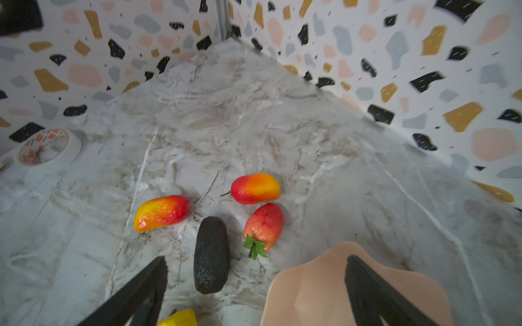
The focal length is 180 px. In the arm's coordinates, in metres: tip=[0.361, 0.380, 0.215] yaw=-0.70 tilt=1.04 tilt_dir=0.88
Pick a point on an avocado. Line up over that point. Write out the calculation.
Avocado: at (211, 254)
Spot straight below the gripper: (257, 279)
Offset right in the image: about -0.060 m
Offset up in the image: about 0.026 m
Image right, in the arm's axes = (cos(yaw), sin(yaw)) = (cos(-0.70), sin(-0.70)) = (0.765, -0.644)
Image up, in the arm's axes = (-sin(yaw), cos(yaw)) = (0.644, 0.765)
Move = offset right * image right + offset up * image up = -0.060 * (0.765, -0.644) + 0.026 * (0.644, 0.765) = (-0.029, 0.059) m
Target = tip + move = (0.361, 0.380) + (-0.029, 0.059) = (0.332, 0.439) m
Length of the move = sqrt((-0.029)^2 + 0.059^2) = 0.066 m
Lined up to begin with (within 0.02 m)? 0.066 >= 0.02, so no
